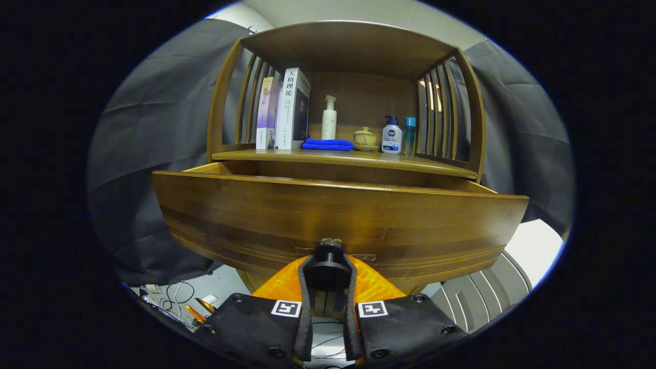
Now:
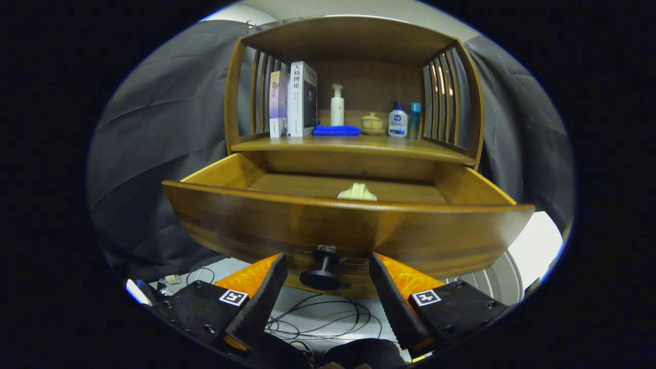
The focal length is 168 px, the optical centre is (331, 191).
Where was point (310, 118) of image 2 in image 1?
[300, 130]
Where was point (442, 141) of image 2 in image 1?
[438, 156]
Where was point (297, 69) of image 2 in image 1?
[291, 76]
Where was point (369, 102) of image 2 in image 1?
[362, 116]
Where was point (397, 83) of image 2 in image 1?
[391, 98]
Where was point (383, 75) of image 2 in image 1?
[378, 88]
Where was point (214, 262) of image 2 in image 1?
[194, 278]
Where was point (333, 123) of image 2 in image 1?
[324, 137]
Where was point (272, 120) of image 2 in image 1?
[260, 129]
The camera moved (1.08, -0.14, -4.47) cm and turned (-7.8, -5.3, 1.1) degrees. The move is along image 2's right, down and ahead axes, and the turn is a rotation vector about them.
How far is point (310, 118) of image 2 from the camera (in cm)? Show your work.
Match in image 1: (300, 130)
Lens distortion: too large to triangulate
Depth ~ 47.2 cm
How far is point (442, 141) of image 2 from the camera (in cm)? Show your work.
Match in image 1: (438, 156)
Lens distortion: too large to triangulate
Depth ~ 38.6 cm
